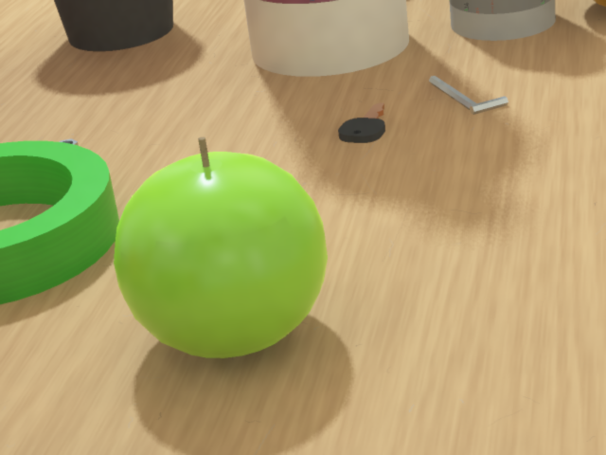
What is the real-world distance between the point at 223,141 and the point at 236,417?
22.5 centimetres

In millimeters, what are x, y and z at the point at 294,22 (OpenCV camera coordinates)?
(-5, -106, 676)

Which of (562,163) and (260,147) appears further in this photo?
(260,147)

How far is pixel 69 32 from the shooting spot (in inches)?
30.25

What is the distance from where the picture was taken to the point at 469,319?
462mm

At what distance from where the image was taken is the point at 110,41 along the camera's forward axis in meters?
0.757

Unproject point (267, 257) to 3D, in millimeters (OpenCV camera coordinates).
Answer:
(-12, 10, 422)

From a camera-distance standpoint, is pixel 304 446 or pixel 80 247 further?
pixel 80 247

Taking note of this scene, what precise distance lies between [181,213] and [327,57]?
0.908 ft

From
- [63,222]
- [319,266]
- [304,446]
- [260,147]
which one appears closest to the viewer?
[304,446]

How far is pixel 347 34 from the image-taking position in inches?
26.66

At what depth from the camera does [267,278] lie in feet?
1.389

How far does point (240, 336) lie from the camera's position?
1.413ft

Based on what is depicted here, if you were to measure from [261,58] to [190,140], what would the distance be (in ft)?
0.304

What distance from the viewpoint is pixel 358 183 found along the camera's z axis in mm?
569

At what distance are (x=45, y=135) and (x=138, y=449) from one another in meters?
0.280

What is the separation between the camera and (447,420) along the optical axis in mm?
412
